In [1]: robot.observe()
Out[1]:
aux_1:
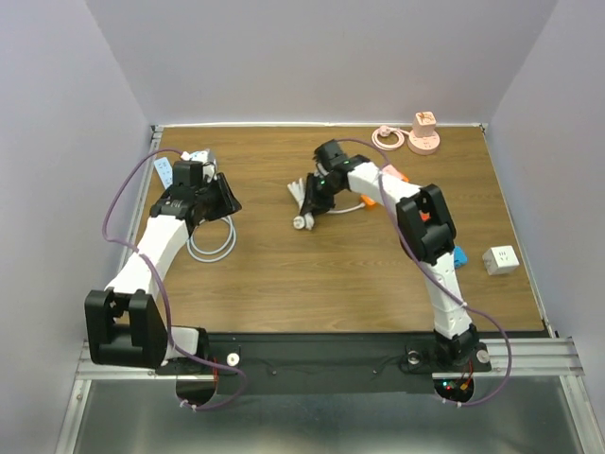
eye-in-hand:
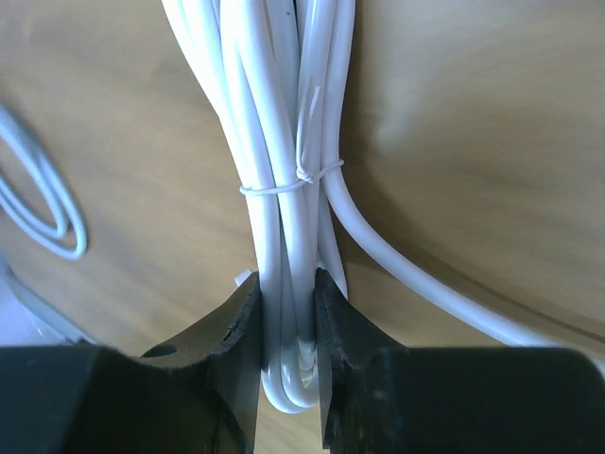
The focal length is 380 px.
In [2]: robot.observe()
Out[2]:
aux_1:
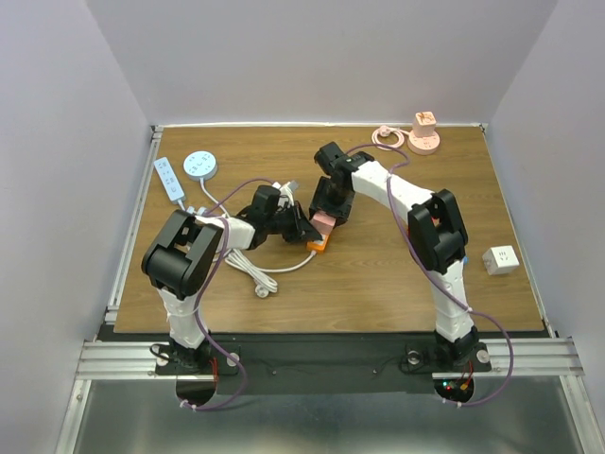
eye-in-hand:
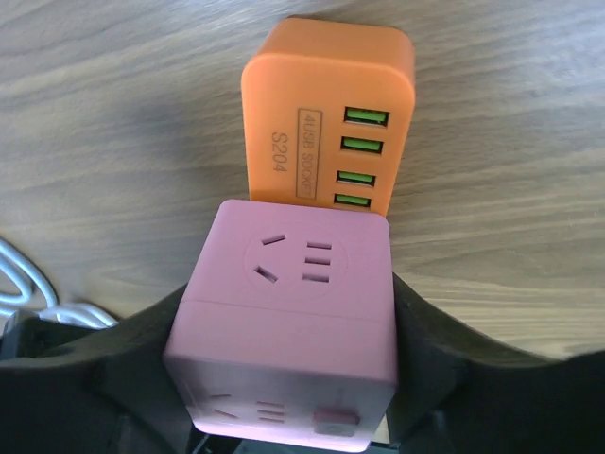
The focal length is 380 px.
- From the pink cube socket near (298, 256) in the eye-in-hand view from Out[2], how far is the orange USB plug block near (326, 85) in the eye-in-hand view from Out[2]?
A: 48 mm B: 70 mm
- A
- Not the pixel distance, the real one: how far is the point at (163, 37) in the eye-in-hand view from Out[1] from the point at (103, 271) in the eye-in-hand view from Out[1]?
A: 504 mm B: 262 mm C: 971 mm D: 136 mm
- B
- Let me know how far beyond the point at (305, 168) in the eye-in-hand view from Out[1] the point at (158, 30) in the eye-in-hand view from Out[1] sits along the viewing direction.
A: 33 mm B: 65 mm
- A
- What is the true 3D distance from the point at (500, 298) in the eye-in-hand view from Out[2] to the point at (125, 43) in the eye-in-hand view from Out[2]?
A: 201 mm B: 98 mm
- A
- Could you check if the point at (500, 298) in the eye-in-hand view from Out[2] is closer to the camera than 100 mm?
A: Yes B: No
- B
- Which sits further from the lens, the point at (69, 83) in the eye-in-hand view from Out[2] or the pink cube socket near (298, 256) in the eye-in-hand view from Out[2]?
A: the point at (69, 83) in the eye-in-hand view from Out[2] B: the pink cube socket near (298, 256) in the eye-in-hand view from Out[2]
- A
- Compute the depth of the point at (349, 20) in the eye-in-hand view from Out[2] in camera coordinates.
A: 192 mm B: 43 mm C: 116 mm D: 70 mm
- C
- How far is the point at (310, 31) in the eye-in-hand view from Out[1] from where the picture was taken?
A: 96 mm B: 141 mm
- A
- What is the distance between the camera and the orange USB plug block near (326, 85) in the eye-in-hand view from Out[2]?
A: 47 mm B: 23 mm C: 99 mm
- C
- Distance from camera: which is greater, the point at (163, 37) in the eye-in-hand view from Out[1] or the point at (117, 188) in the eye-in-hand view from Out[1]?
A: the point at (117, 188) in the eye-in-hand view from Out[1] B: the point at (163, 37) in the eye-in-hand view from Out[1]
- A
